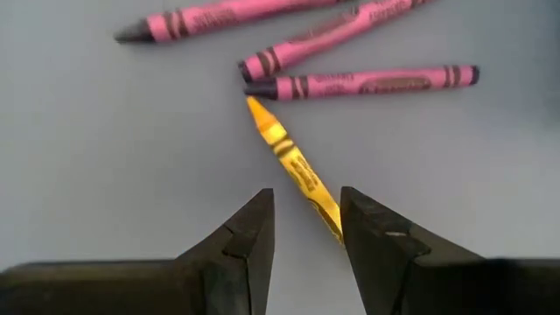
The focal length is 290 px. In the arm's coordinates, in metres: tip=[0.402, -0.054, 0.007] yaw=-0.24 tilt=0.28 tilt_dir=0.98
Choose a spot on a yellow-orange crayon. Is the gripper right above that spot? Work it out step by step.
Yellow-orange crayon: pixel (293, 162)
Where the gripper would land: (303, 200)
Offset right in the picture ≈ -0.004 m
Offset up in the picture ≈ 0.017 m
Picture right, in the arm's axes = (cos(yaw), sin(yaw)) = (cos(-0.24), sin(-0.24)) = (0.971, -0.238)
Picture up, in the arm's axes = (-sin(yaw), cos(yaw)) = (0.238, 0.971)
Move = offset right · picture right + offset up · picture up = -0.004 · (0.971, -0.238) + 0.017 · (0.238, 0.971) = (0.000, 0.017) m
Target = tip + move = (0.402, -0.054) + (0.000, 0.017) = (0.402, -0.037) m
Distance to move = √(0.000² + 0.017²) = 0.017 m
Lined up (within 0.02 m)? 0.017 < 0.02, so yes
